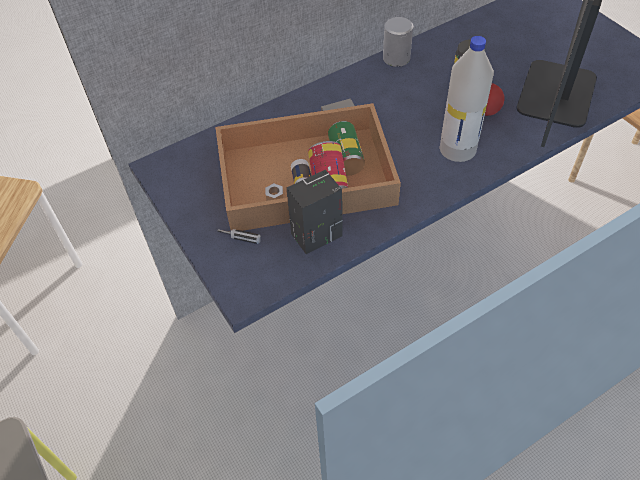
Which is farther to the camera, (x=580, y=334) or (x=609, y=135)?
(x=609, y=135)

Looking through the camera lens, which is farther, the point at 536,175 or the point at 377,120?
the point at 536,175

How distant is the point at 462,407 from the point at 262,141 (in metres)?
0.77

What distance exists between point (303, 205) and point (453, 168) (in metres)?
0.44

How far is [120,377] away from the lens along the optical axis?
2.32 metres

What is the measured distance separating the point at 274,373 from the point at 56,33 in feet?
7.51

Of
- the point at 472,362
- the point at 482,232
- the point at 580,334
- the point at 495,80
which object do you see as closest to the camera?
the point at 472,362

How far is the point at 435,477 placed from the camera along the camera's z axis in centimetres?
162.8

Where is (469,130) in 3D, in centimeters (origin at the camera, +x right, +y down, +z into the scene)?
(33.6, -24.6, 150.9)

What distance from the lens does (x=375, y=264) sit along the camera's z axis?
2565mm

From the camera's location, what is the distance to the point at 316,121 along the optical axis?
1.61m

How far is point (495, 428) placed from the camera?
1.62 m

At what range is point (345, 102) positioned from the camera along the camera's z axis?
1.69m

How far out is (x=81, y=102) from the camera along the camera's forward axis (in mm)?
3169

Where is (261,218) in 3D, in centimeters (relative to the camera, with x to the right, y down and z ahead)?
(-12.8, -4.7, 146.6)

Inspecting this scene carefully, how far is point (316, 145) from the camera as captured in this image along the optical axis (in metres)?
1.47

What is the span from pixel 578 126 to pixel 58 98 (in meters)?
2.46
